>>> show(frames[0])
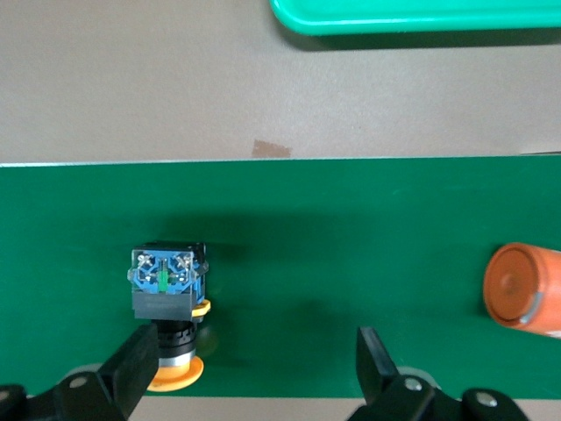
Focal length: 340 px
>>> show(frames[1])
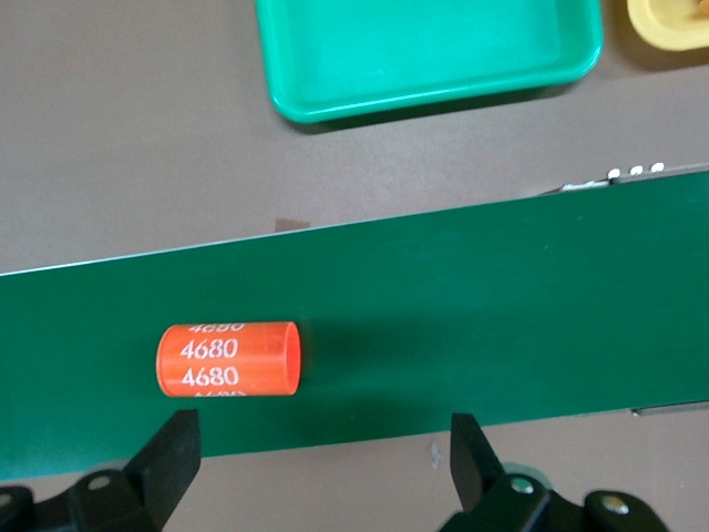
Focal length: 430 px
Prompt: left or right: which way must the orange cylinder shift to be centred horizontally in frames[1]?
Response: right

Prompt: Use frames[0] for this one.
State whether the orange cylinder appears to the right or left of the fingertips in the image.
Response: right

